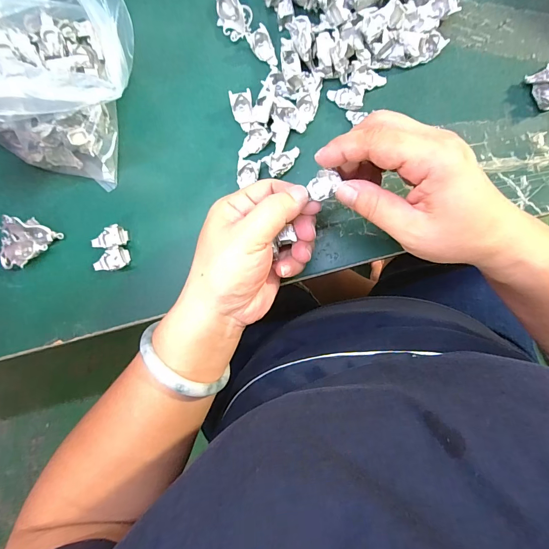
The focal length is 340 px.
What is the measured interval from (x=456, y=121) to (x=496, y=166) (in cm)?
4.9

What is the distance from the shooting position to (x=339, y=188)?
20.9 centimetres

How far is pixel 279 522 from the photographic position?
0.452 feet

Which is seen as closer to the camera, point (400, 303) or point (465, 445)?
point (465, 445)

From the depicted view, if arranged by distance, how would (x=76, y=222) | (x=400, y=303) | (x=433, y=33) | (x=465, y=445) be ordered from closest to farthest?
1. (x=465, y=445)
2. (x=433, y=33)
3. (x=76, y=222)
4. (x=400, y=303)

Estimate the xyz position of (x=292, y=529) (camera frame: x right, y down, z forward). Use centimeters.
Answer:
(0.7, 9.9, 13.5)

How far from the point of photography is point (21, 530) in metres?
0.233

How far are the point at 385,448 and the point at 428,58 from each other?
293 millimetres

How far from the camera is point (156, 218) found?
0.986ft

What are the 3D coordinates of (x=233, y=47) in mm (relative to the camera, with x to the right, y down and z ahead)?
(-36, -203, 297)

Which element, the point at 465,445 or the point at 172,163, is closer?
the point at 465,445

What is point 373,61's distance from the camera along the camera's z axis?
0.888 feet

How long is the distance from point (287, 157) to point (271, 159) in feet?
0.046

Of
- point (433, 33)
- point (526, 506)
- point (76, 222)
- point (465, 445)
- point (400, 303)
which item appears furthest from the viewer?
point (400, 303)

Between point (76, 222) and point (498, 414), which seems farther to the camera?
point (76, 222)

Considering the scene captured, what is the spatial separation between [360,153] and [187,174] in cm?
16.9

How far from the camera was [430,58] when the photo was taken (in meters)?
0.270

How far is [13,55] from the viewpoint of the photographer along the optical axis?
10.09 inches

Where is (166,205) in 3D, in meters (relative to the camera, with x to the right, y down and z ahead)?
(-0.095, -0.062, 0.301)

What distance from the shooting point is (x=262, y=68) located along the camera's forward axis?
0.290m

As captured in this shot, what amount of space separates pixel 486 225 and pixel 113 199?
0.289 metres

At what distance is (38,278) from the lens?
305mm

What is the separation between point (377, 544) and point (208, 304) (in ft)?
0.464
